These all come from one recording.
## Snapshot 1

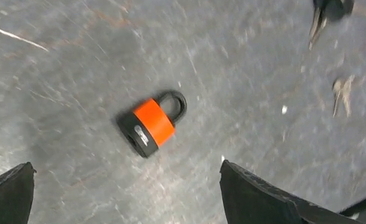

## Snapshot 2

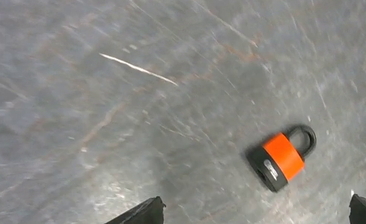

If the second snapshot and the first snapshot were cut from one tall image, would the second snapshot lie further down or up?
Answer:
up
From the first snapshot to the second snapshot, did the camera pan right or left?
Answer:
left
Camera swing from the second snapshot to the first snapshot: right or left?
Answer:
right
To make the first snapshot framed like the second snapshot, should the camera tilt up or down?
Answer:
up
